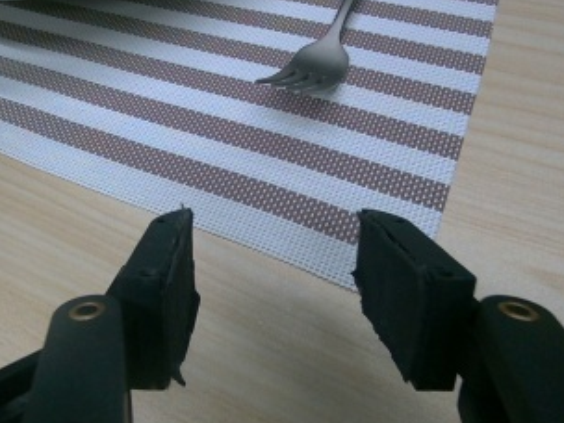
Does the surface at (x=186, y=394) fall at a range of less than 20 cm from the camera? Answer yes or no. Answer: yes
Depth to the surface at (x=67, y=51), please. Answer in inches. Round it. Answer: About 7 in from the camera.
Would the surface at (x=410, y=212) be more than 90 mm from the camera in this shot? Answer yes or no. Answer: yes
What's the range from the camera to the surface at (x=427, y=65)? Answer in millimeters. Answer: About 175 mm.
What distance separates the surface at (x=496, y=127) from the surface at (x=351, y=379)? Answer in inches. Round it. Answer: Straight line: 4 in.
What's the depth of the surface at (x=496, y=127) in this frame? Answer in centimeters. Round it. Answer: Looks like 16 cm.
